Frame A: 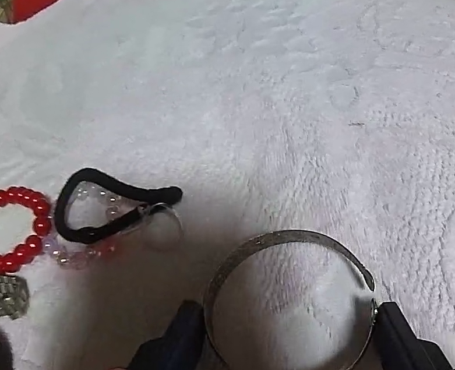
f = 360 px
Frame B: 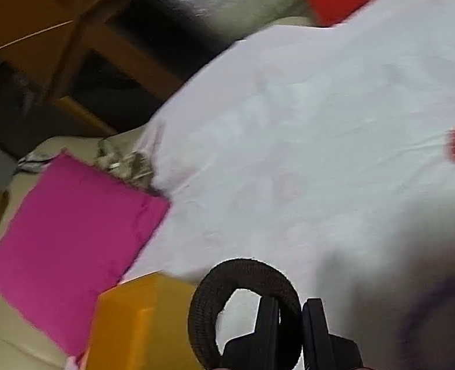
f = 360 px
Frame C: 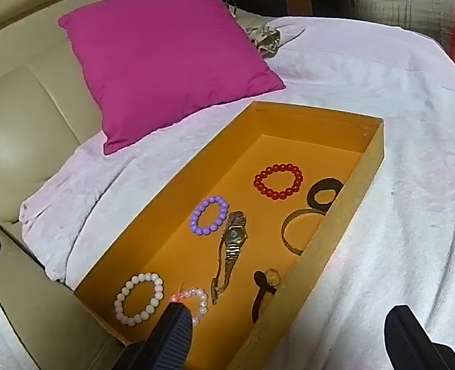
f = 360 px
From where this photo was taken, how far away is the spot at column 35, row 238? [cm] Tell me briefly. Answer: Depth: 58.2 cm.
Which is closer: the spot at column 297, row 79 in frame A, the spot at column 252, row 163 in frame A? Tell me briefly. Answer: Pretty sure it's the spot at column 252, row 163 in frame A.
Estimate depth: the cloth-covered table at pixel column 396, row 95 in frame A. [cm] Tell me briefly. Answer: It's 18.0 cm away.
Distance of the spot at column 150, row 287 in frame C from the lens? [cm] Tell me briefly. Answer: Estimated at 38.4 cm.
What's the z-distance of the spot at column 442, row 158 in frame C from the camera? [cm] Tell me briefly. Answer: Around 42.5 cm.
